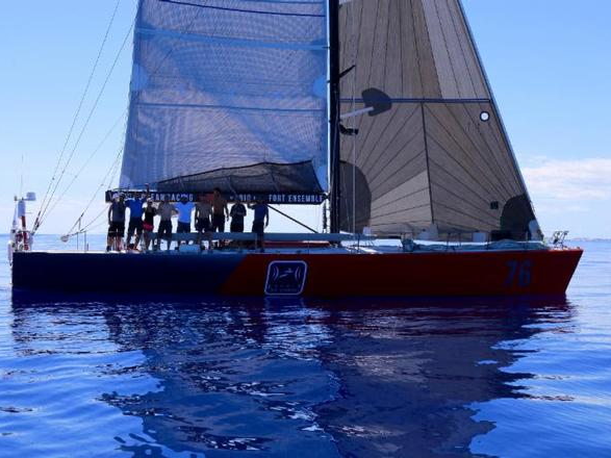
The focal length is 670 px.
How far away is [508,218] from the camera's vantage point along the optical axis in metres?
18.4

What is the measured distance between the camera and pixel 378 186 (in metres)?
18.8

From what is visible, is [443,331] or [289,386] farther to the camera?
[443,331]

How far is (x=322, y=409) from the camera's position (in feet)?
23.0

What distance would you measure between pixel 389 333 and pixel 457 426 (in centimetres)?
537

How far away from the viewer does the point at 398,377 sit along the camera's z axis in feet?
28.0

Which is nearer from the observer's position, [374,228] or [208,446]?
[208,446]

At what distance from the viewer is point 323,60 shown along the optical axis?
18.0 m

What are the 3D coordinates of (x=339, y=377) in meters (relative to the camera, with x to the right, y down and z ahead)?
(0.43, 1.88, 8.45)

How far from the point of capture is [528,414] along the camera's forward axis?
7086 mm

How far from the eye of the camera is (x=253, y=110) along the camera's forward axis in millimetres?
17895

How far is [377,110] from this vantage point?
18879mm

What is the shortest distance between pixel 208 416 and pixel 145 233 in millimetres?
11018

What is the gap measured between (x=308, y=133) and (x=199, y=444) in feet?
43.0

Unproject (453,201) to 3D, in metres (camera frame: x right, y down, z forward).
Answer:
(4.04, -0.75, 18.33)

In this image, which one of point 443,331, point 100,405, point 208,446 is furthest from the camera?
point 443,331

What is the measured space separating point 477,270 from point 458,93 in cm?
506

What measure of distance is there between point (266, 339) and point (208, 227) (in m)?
6.77

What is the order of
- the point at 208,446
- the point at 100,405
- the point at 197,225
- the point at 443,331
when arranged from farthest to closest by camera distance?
the point at 197,225 → the point at 443,331 → the point at 100,405 → the point at 208,446

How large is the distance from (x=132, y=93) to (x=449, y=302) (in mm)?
9775

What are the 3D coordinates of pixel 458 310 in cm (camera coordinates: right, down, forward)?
(346, 185, 1515)

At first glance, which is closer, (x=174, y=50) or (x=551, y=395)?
(x=551, y=395)

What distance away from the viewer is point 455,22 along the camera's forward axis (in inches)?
738
